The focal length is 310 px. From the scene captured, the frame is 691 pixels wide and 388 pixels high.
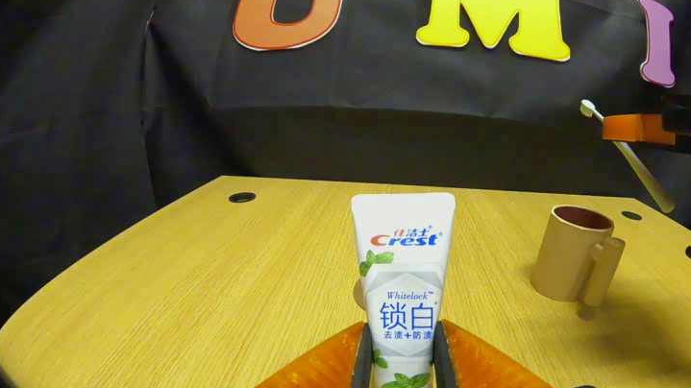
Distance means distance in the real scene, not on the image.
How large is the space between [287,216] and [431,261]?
385 mm

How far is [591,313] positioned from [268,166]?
0.655 metres

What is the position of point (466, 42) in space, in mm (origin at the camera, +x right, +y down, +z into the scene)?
(232, -360, 527)

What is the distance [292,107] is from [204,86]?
0.756 ft

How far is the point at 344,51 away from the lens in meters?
0.572

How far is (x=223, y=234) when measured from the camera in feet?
1.363

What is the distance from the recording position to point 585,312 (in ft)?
0.730

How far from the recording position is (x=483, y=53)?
52.6cm

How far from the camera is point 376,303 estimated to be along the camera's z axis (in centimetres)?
12.0

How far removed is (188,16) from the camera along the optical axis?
1.806ft

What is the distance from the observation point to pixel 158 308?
256 mm

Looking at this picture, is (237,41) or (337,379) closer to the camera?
(337,379)

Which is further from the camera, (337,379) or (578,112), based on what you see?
(578,112)

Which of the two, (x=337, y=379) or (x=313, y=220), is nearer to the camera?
(x=337, y=379)

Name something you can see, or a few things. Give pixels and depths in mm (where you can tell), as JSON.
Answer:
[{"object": "white toothpaste tube", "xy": [403, 302], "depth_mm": 117}, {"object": "tan cup", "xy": [574, 266], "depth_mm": 230}, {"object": "round brown coaster", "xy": [358, 294]}, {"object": "wooden worktop", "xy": [216, 282], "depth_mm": 308}, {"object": "white toothbrush", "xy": [629, 156]}]

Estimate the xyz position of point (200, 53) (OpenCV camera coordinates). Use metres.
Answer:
(-0.354, -0.364, 0.588)

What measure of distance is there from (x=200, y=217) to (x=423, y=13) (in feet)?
2.002

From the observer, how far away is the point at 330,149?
2.098 feet
